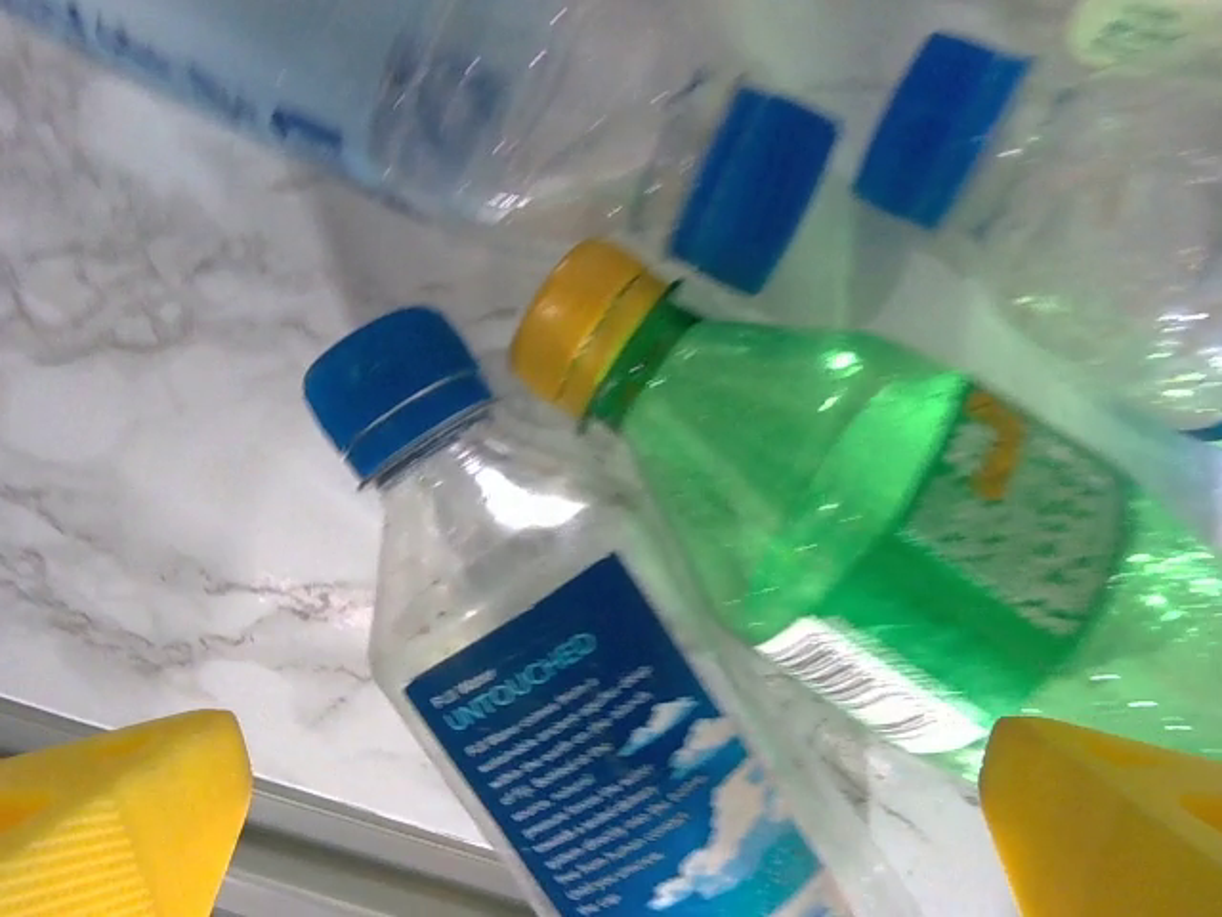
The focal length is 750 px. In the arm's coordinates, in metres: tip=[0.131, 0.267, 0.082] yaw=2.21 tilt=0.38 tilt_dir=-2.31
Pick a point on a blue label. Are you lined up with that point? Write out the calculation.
Blue label: at (573, 747)
Spot straight below the gripper: (625, 700)
Gap right in the image: about -0.008 m
Gap up in the image: about -0.007 m
Image right, in the arm's axes = (cos(yaw), sin(yaw)) = (cos(2.21), sin(2.21)) = (-0.597, 0.803)
Image up, in the arm's axes = (-sin(yaw), cos(yaw)) = (-0.803, -0.597)
Move = gap right * image right + gap up * image up = -0.008 * (-0.597, 0.803) + (-0.007) * (-0.803, -0.597) = (0.010, -0.002) m
Goal = tip + move = (0.131, 0.267) + (0.010, -0.002) = (0.141, 0.265) m
Length of the move = sqrt(0.010^2 + (-0.002)^2) = 0.010 m
Lined up (within 0.02 m)? 0.010 < 0.02, so yes
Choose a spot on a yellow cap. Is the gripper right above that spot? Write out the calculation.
Yellow cap: at (583, 325)
Spot straight below the gripper: (625, 700)
Gap right in the image: about -0.008 m
Gap up in the image: about 0.057 m
Image right, in the arm's axes = (cos(yaw), sin(yaw)) = (cos(2.21), sin(2.21)) = (-0.597, 0.803)
Image up, in the arm's axes = (-sin(yaw), cos(yaw)) = (-0.803, -0.597)
Move = gap right * image right + gap up * image up = -0.008 * (-0.597, 0.803) + 0.057 * (-0.803, -0.597) = (-0.041, -0.040) m
Goal = tip + move = (0.131, 0.267) + (-0.041, -0.040) = (0.090, 0.227) m
Length of the move = sqrt((-0.041)^2 + (-0.040)^2) = 0.057 m
Lined up (within 0.02 m)? 0.057 >= 0.02, so no
